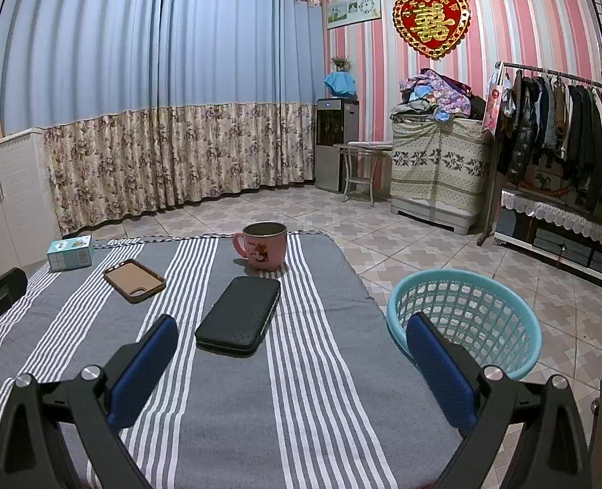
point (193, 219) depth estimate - 2.17 m
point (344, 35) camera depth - 2.51 m
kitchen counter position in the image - can't see any kitchen counter
